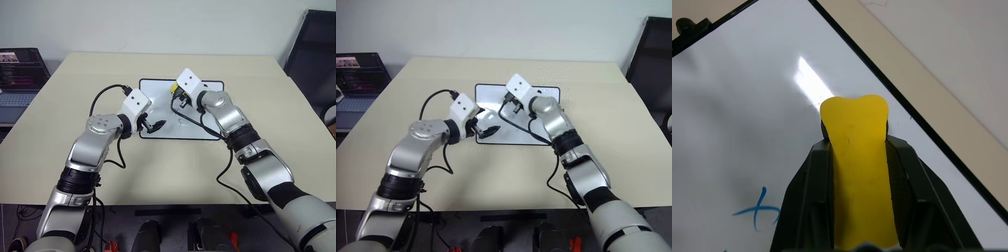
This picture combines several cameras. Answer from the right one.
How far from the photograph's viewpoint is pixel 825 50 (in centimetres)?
14.2

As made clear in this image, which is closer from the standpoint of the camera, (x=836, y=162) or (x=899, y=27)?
(x=836, y=162)

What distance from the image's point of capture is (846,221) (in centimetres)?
8.2

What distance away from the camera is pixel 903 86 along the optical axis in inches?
5.33

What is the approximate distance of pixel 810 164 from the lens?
0.245 feet

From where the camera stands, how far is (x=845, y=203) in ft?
0.28

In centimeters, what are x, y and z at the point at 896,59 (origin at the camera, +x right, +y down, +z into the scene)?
(4.1, -4.5, 14.2)

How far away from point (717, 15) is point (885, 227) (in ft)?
0.58

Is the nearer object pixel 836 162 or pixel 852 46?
pixel 836 162

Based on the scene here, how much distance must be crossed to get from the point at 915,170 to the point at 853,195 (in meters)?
0.03

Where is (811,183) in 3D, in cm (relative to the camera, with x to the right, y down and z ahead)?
(-0.8, 1.9, 6.7)

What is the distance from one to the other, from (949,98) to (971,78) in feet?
0.07

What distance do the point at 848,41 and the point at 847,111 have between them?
6.8 cm

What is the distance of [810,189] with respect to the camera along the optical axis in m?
0.07

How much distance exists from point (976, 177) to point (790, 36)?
14.8 centimetres

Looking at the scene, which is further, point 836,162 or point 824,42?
point 824,42

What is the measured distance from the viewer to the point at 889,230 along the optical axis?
80 millimetres

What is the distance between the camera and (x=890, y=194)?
0.09m

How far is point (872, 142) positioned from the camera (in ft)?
0.31

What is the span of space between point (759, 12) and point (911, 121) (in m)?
0.13

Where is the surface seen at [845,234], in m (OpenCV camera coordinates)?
(0.003, 0.042, 0.080)
